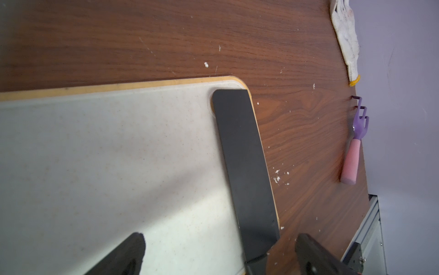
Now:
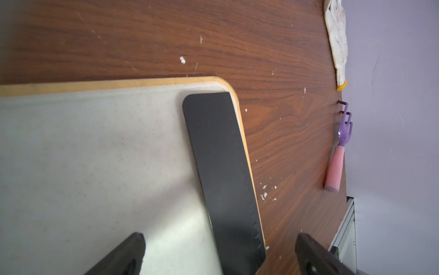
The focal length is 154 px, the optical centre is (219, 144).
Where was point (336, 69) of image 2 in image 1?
[347, 66]
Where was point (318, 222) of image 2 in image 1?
[335, 213]
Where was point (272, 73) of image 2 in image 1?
[281, 72]
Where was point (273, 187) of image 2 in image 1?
[285, 172]
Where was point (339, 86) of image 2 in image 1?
[351, 82]
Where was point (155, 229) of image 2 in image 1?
[189, 191]
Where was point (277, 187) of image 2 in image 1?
[289, 173]
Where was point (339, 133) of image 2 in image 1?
[354, 126]
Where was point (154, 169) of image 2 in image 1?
[188, 146]
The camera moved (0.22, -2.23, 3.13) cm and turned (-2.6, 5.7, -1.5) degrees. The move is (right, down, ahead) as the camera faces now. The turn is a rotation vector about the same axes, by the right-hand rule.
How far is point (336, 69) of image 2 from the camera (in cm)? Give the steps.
Match in image 1: (347, 66)
Lens distortion: small, but non-square pixels can throw off triangulation
Depth by eye ≈ 36.1 cm
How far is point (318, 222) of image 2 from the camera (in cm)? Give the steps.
Match in image 1: (335, 213)
Lens distortion: small, but non-square pixels can throw off triangulation
Depth by eye ≈ 30.3 cm
